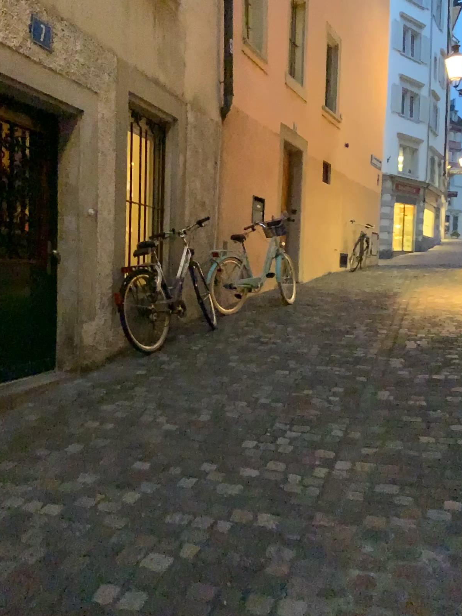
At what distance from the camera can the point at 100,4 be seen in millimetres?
4533

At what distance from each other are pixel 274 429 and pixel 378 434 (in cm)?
55

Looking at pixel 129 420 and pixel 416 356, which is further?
pixel 416 356

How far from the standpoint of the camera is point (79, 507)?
252 centimetres

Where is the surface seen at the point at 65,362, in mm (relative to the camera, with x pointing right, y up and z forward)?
(-1220, -398, 4532)

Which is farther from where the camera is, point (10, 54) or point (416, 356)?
point (416, 356)

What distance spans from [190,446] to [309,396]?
1021mm

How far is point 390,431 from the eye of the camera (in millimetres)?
3305

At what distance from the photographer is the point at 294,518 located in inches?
96.2

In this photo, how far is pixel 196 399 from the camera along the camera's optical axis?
387cm

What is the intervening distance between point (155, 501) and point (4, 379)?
6.14 feet

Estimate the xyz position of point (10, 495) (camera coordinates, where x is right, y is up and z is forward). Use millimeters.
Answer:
(-937, -795, 2620)

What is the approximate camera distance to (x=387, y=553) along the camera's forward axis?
218 cm

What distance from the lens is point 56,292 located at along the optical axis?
14.7 ft

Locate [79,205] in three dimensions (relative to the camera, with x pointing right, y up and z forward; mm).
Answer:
(-1119, 761, 4523)

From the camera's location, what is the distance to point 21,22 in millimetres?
3645

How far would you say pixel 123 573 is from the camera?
208 cm

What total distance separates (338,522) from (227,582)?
0.57 metres

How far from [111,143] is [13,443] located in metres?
2.51

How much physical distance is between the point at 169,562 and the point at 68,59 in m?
3.39
